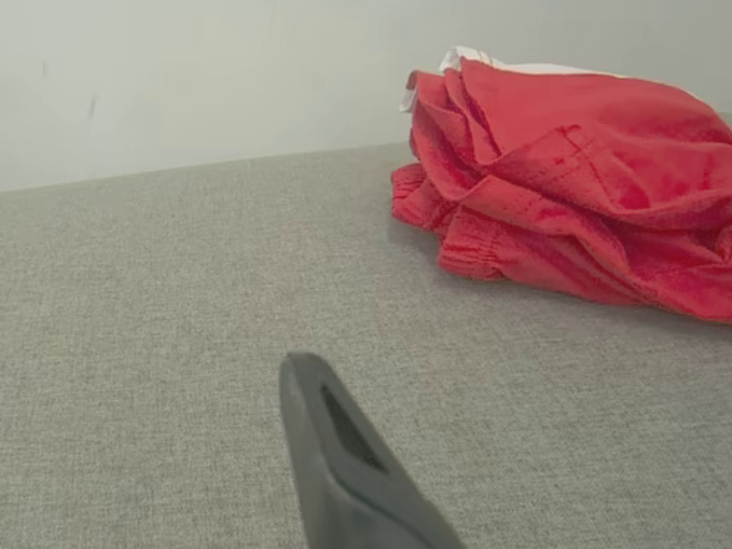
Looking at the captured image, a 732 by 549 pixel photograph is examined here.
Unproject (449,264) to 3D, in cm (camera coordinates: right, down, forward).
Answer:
(2.9, -0.4, 29.1)

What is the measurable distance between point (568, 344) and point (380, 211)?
0.117m

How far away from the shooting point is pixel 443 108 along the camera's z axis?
12.96 inches

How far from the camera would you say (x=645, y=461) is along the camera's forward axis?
0.232 meters

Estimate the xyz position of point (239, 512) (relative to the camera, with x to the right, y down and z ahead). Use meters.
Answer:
(-0.035, 0.068, 0.203)

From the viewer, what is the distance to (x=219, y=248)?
1.061ft

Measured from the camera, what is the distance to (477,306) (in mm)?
289

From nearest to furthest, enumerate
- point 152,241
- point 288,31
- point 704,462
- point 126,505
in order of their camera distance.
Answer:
point 126,505 < point 704,462 < point 152,241 < point 288,31

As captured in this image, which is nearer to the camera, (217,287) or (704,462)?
(704,462)

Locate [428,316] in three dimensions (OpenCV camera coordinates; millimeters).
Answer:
(21, 15, 281)

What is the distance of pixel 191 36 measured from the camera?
0.529 metres

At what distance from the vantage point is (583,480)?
22.5 cm

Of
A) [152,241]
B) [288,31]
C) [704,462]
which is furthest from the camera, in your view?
[288,31]

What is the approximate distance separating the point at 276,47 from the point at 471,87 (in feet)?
0.827

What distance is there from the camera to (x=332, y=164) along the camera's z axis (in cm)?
41.9

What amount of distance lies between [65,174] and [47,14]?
12.7 centimetres

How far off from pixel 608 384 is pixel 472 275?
61mm

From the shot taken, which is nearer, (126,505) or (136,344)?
(126,505)

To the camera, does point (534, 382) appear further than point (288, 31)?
No

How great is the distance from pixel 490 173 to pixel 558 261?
3.9cm

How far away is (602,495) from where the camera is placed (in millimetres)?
221

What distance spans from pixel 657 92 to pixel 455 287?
0.140m

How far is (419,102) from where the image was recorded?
338 millimetres
